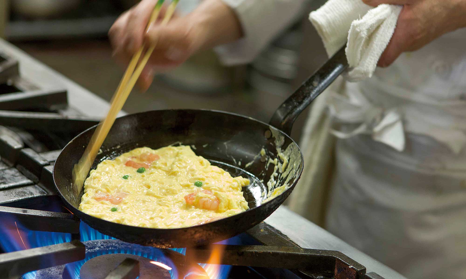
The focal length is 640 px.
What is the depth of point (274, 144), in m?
0.740
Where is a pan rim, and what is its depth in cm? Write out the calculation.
Location: (152, 229)
Edges: (57, 192), (302, 155)
Apparent span = √((302 - 57)² + (192 - 155)²) = 248 px
Real span ≈ 22.7 cm
Distance = focal length · real span / apparent span = 640 · 22.7 / 248 = 58.6 cm
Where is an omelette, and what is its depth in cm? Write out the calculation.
Location: (161, 188)
Edges: (84, 188), (241, 190)
Apparent span = √((241 - 84)² + (190 - 188)²) = 157 px
Real span ≈ 16.8 cm
Distance = focal length · real span / apparent span = 640 · 16.8 / 157 = 68.5 cm
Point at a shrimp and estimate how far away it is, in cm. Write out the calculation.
Location: (203, 200)
Edges: (184, 198), (219, 202)
Apparent span = √((219 - 184)² + (202 - 198)²) = 35 px
Real span ≈ 3.7 cm
Distance = focal length · real span / apparent span = 640 · 3.7 / 35 = 67.7 cm
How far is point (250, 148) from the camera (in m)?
0.764
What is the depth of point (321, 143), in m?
0.964
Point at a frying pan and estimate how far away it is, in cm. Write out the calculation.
Location: (211, 145)
Edges: (62, 198), (346, 66)
Apparent span = √((346 - 62)² + (198 - 66)²) = 313 px
Real span ≈ 36.2 cm
Distance = focal length · real span / apparent span = 640 · 36.2 / 313 = 74.0 cm
